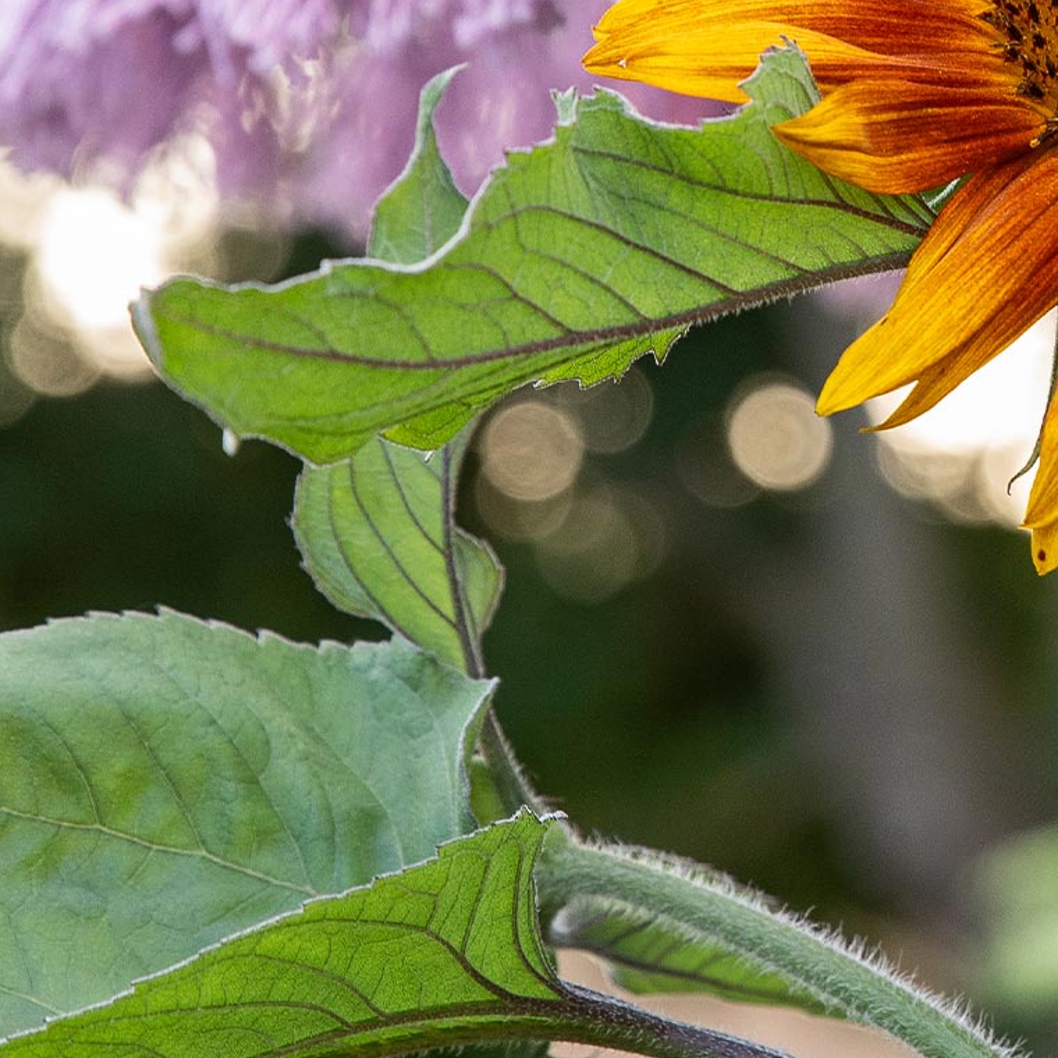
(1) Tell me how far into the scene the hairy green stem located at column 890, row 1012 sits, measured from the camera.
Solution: Around 605 millimeters.
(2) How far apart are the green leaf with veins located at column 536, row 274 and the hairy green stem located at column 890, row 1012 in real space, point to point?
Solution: About 122 millimeters apart.
